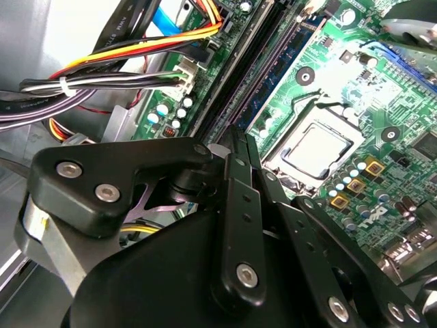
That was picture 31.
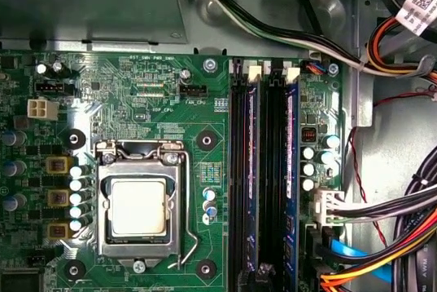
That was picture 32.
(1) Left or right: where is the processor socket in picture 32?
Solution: Left.
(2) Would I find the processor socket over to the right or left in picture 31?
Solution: Right.
